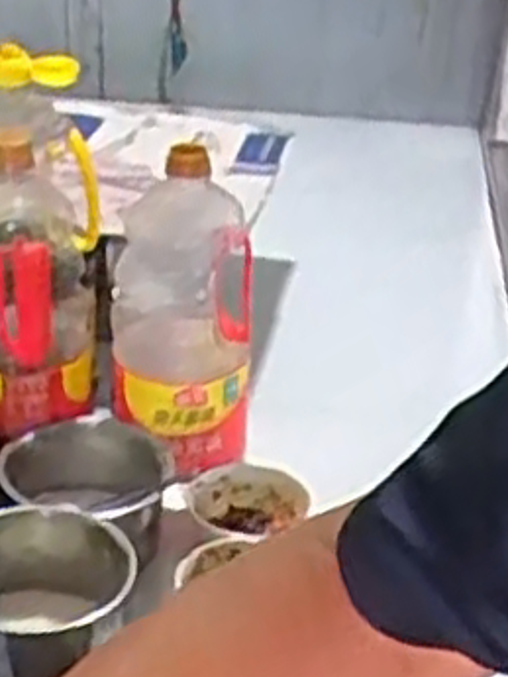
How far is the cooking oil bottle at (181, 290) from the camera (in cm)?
106.1
